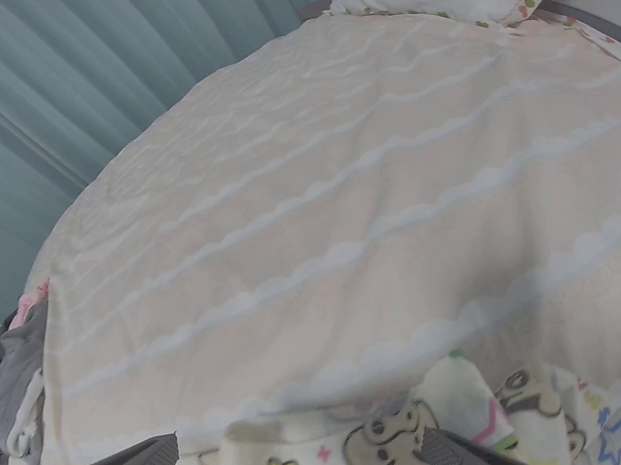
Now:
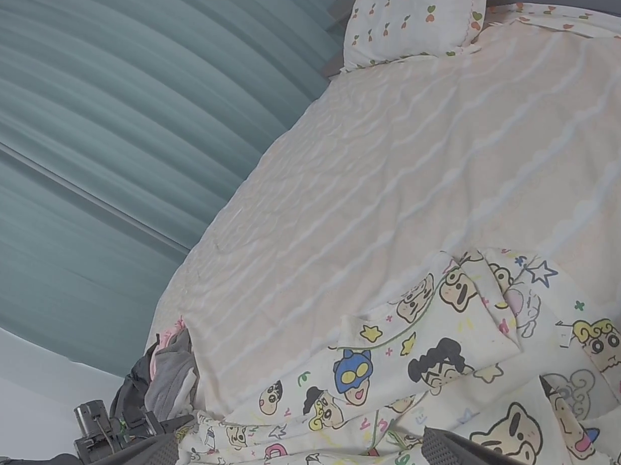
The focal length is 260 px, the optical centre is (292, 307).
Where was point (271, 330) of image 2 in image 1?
[126, 361]
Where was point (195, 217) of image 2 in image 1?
[101, 145]
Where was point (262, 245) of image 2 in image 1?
[150, 203]
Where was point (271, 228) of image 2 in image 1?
[168, 179]
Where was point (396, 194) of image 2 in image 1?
[378, 175]
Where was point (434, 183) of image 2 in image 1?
[457, 181]
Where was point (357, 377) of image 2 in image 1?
out of view
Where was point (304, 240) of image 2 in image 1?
[204, 212]
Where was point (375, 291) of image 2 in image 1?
[305, 373]
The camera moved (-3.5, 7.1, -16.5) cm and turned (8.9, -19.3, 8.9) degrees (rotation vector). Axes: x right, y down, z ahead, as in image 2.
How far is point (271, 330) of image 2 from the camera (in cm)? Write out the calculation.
Match in image 1: (126, 361)
Lens distortion: too large to triangulate
Depth ≈ 41.8 cm
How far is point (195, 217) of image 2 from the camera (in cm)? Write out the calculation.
Match in image 1: (101, 145)
Lens distortion: too large to triangulate
Depth ≈ 151.5 cm
